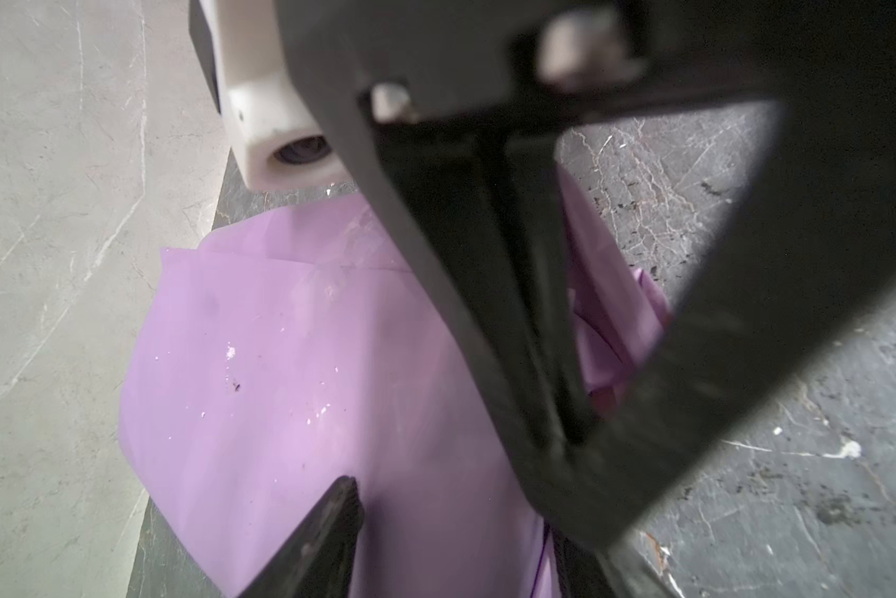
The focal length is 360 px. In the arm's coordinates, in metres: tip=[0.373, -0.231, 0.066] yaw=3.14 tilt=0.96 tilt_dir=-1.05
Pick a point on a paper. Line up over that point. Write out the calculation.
Paper: at (257, 357)
Where the gripper would land: (453, 505)
Error right in the picture: about -0.076 m
Error up in the picture: about 0.042 m
Picture right, in the arm's axes = (cos(yaw), sin(yaw)) = (cos(3.14), sin(3.14)) = (-1.000, 0.002)
Picture up, in the arm's axes = (-sin(yaw), cos(yaw)) = (-0.002, -1.000)
Move = error right * picture right + error up * picture up = -0.076 * (-1.000, 0.002) + 0.042 * (-0.002, -1.000) = (0.076, -0.042) m
New position = tip + move = (0.373, -0.231) + (0.076, -0.042) = (0.449, -0.273) m
Distance to move = sqrt(0.076^2 + (-0.042)^2) = 0.087 m
Lined up already (within 0.02 m)? 0.087 >= 0.02, so no
